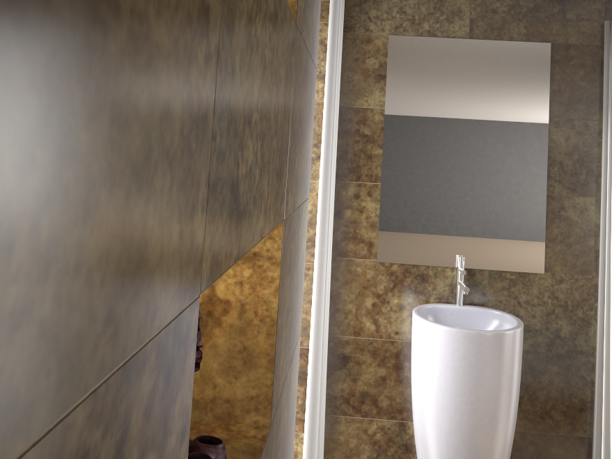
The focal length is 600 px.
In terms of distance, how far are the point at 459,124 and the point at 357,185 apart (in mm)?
564

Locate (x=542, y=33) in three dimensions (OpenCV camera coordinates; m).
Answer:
(1.13, -0.91, 2.71)

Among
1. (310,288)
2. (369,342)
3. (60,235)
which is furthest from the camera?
(369,342)

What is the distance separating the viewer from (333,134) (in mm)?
1902

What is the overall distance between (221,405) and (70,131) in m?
0.95

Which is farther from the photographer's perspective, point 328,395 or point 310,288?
point 328,395

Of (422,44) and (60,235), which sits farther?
(422,44)

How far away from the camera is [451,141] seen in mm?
2794

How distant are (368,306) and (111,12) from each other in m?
2.71

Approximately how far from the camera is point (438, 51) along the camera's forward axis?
275 centimetres

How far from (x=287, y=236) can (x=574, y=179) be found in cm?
206

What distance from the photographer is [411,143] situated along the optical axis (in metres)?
2.81

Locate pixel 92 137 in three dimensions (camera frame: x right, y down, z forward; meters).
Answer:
(-0.10, -0.04, 0.28)

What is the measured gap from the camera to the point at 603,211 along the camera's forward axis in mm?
2748

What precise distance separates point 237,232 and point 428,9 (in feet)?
7.92

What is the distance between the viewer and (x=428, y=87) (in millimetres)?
2773

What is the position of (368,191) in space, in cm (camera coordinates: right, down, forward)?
(30, -18, 286)

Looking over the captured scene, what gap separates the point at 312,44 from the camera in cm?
142

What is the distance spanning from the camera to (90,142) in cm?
27

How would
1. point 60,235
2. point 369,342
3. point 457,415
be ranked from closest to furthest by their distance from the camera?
point 60,235, point 457,415, point 369,342

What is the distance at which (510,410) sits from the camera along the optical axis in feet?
8.36

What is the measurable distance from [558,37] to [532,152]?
566mm

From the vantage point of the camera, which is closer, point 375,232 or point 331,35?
point 331,35
